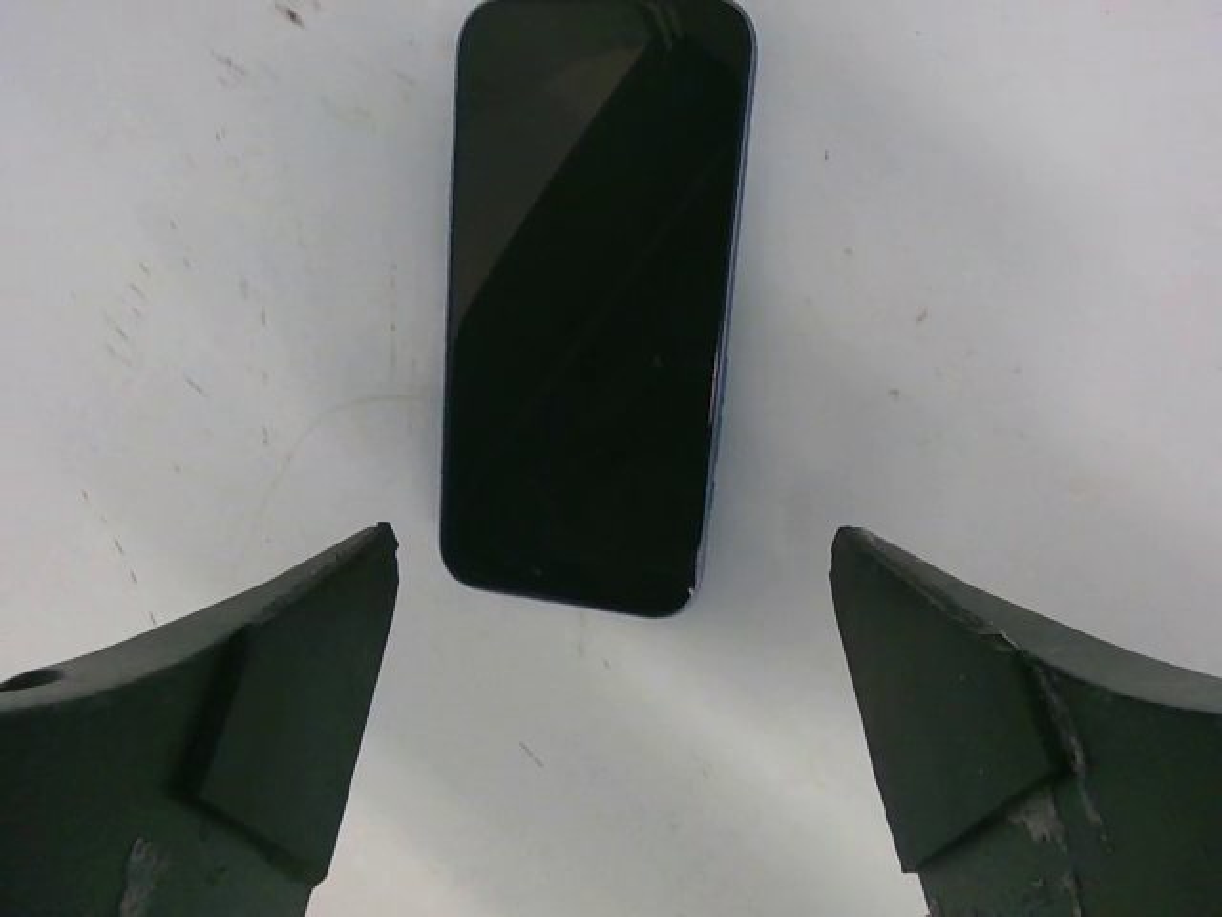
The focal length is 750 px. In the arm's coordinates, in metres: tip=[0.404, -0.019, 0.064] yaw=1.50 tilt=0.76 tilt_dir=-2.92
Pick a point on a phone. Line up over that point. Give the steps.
Phone: at (604, 109)
Going straight down, the gripper lands at: (660, 502)
Gap right in the picture ~ -0.013 m
Gap up in the picture ~ 0.094 m
Picture right, in the arm's axes = (cos(yaw), sin(yaw)) = (cos(1.50), sin(1.50)) = (0.071, 0.997)
Picture up, in the arm's axes = (-sin(yaw), cos(yaw)) = (-0.997, 0.071)
Move = gap right * picture right + gap up * picture up = -0.013 * (0.071, 0.997) + 0.094 * (-0.997, 0.071) = (-0.095, -0.006) m
Goal = tip + move = (0.404, -0.019) + (-0.095, -0.006) = (0.309, -0.025) m
Length of the move = sqrt((-0.095)**2 + (-0.006)**2) = 0.095 m
Lined up before the move (within 0.02 m)? 0.095 >= 0.02, so no
